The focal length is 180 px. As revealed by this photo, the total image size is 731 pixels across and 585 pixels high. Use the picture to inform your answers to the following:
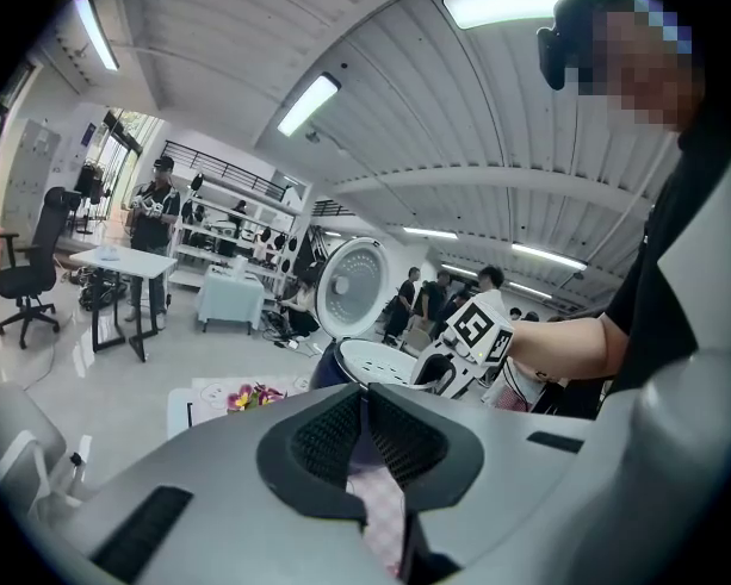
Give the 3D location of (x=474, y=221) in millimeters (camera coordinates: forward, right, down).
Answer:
(3006, 2041, -1348)

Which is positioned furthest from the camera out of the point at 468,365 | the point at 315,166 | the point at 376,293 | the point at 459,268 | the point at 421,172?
the point at 459,268

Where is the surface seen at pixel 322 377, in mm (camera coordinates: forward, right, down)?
(331, -84, 167)

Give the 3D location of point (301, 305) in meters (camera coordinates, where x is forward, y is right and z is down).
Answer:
(2.389, -0.882, 0.180)

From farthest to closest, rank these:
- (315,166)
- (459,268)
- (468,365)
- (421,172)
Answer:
(459,268) → (315,166) → (421,172) → (468,365)

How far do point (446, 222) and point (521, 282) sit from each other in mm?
2495

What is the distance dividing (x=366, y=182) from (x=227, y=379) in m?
3.509

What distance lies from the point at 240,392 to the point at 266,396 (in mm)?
51

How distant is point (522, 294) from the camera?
12.683ft

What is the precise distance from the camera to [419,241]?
458.2cm

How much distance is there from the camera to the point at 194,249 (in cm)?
228.3

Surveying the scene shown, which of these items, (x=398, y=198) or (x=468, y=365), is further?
(x=398, y=198)

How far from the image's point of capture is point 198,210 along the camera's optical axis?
2.115 metres

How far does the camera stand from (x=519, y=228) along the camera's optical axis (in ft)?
8.075

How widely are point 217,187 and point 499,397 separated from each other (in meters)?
5.644

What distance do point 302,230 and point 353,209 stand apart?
1.395 metres

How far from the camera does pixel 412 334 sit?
242.3cm

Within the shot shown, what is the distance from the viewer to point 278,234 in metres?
2.910

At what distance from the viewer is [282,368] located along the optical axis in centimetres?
164.3

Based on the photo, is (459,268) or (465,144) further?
(459,268)

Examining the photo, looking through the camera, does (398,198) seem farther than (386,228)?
No

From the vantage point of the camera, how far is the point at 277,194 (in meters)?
3.585

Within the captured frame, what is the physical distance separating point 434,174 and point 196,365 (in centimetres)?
336.1
